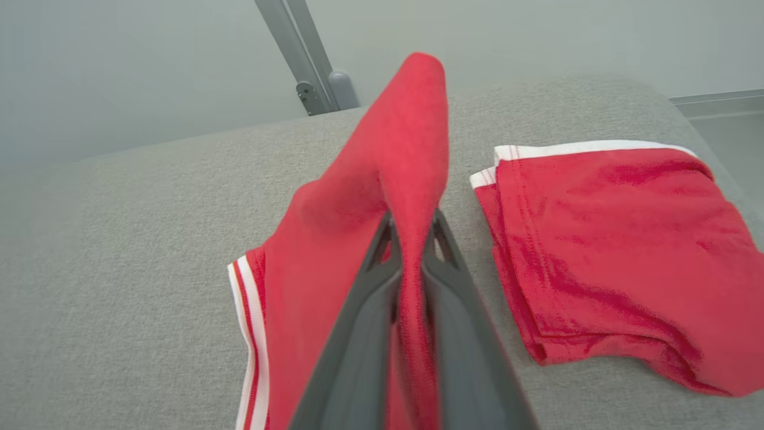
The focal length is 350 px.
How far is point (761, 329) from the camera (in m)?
0.177
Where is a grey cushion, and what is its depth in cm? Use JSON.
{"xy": [94, 344], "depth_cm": 26.1}
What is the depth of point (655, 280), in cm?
19.1
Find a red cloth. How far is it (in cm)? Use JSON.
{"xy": [634, 271], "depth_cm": 19.6}
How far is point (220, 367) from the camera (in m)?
0.236
